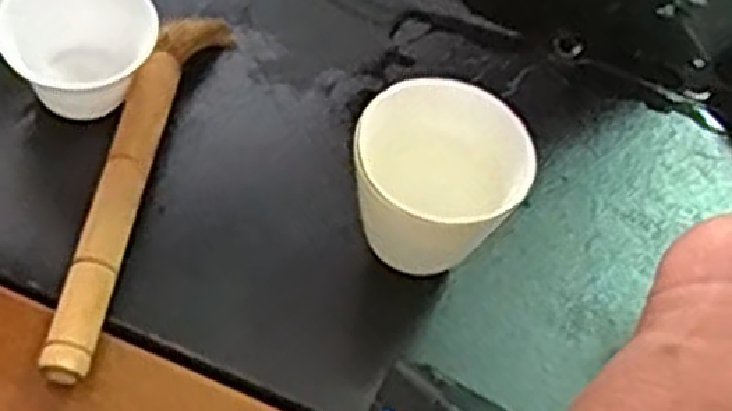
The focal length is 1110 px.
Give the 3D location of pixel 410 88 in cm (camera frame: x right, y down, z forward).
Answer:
(1.4, -3.6, 34.4)

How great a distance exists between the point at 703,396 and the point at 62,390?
0.636 ft

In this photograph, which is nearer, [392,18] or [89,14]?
[89,14]

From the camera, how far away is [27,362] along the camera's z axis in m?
0.34

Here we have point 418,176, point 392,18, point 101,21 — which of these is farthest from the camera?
point 392,18

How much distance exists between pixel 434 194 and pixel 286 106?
88mm

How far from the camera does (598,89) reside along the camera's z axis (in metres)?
0.43

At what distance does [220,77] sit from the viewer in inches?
16.14

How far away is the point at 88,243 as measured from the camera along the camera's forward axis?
13.51 inches

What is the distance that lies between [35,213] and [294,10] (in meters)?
0.13

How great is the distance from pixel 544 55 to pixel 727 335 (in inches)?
8.67

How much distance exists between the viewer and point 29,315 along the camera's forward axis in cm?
34.4

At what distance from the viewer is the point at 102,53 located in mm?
381

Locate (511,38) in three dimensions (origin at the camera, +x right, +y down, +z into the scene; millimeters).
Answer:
(58, -67, 442)

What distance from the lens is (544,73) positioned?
16.74 inches

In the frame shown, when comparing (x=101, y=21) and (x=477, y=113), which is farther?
(x=101, y=21)

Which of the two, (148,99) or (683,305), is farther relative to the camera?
(148,99)

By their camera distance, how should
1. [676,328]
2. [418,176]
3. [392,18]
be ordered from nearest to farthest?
[676,328] < [418,176] < [392,18]

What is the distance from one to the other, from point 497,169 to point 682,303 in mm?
106

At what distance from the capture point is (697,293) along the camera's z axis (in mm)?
245

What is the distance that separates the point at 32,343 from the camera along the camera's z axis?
1.113ft

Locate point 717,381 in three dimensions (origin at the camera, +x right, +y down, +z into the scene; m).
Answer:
(0.069, 0.035, 0.224)

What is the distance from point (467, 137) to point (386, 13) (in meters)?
0.10
